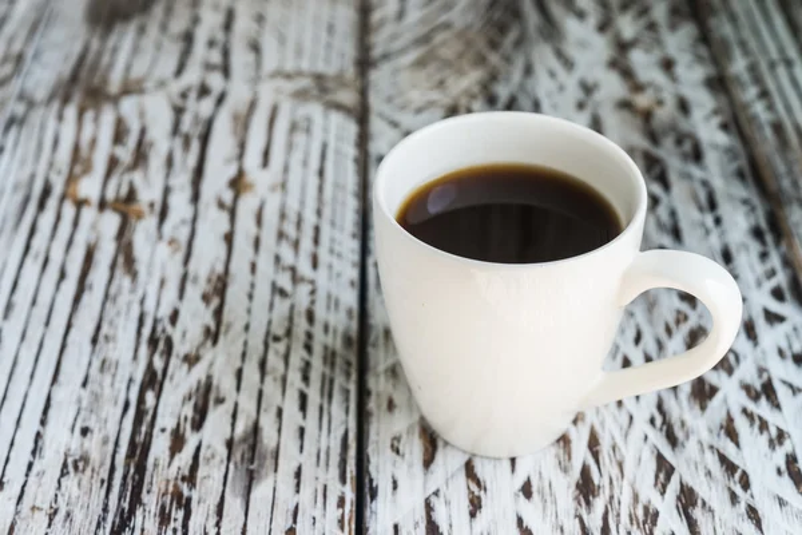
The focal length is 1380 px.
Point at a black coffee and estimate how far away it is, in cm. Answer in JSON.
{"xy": [509, 214], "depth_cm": 46.8}
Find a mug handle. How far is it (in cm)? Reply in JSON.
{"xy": [694, 357], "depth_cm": 43.6}
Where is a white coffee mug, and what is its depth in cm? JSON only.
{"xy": [528, 313], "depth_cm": 41.8}
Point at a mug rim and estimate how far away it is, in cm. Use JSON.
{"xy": [525, 117], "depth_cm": 47.0}
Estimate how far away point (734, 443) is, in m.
0.478
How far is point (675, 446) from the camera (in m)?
0.477
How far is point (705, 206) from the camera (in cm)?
57.3
